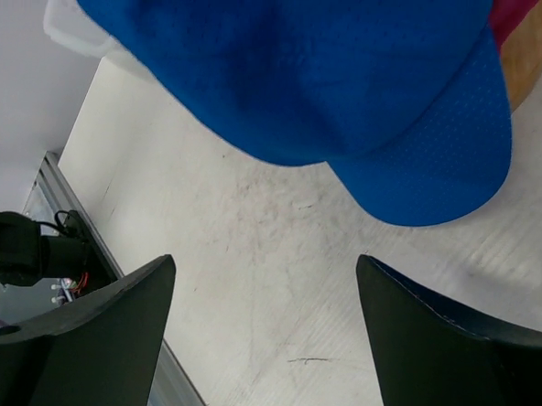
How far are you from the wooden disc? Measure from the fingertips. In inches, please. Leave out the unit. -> 8.5
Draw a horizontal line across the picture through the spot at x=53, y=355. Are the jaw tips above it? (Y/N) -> Y.
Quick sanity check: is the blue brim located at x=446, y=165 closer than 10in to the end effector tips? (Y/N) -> Y.
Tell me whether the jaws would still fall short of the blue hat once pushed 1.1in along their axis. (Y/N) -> Y.
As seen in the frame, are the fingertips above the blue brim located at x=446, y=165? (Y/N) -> N.
